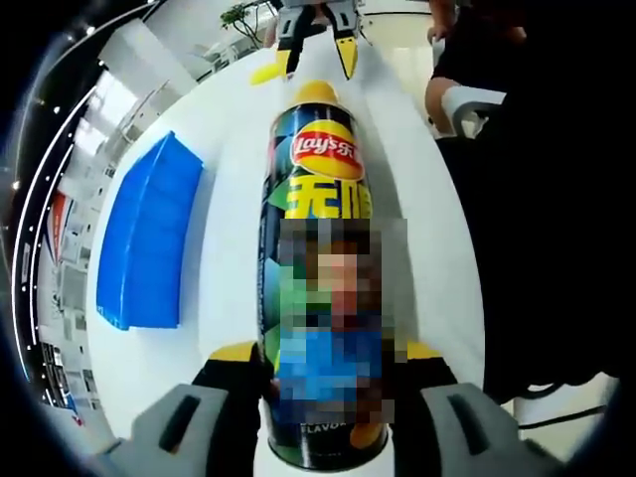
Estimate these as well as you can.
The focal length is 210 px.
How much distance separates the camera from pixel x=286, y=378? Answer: 6.6 centimetres.
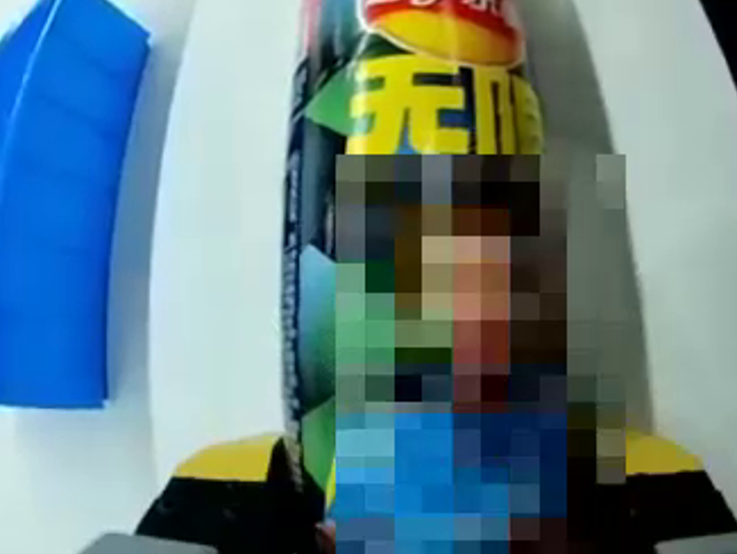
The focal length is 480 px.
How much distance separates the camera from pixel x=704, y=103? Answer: 11.7 centimetres.
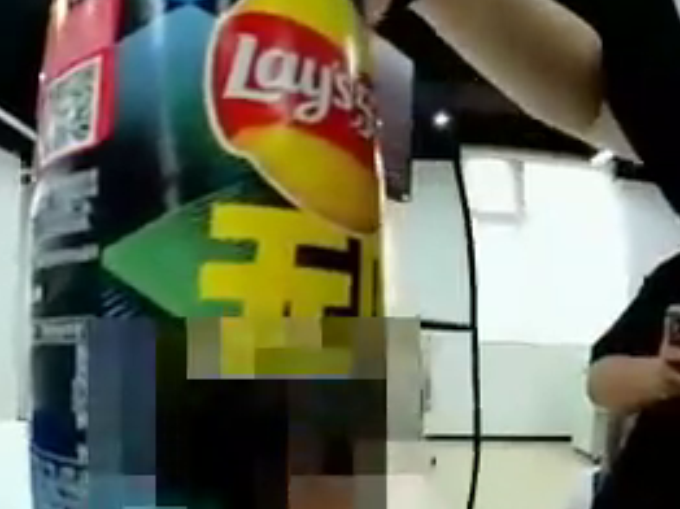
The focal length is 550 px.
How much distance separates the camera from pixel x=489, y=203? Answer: 449.2 centimetres.
